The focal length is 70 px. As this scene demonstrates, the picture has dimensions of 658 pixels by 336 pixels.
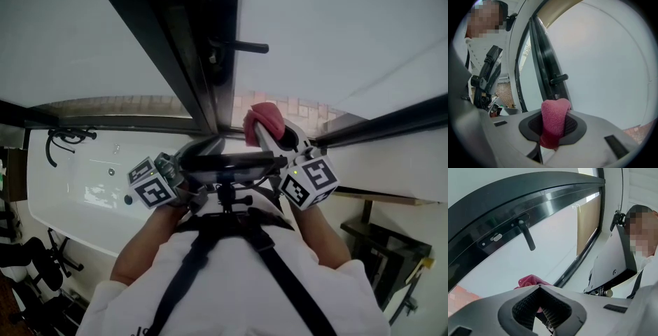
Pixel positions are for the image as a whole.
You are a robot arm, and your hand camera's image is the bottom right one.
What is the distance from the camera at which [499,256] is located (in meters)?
0.248

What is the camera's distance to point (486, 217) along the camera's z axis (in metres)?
0.128

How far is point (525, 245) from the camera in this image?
0.318 m

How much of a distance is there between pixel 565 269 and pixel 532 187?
0.744 m

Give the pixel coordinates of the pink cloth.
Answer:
(531, 280)

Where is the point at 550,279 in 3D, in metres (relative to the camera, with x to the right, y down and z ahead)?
(-0.020, 0.247, 0.641)

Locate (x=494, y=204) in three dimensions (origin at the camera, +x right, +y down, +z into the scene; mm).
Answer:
(-145, -120, 126)

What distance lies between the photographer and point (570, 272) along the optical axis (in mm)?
820

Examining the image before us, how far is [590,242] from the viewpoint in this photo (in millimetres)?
1056

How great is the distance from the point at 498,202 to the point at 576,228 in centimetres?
61.2

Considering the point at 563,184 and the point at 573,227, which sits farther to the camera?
the point at 573,227

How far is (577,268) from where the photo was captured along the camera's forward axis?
2.930 feet

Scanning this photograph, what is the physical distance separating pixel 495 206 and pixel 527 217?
0.112 meters

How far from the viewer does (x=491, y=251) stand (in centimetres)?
19.2

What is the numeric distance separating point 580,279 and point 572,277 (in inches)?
4.24

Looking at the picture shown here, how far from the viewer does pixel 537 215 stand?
0.257m

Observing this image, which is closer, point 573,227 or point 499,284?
point 499,284

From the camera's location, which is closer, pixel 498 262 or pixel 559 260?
pixel 498 262
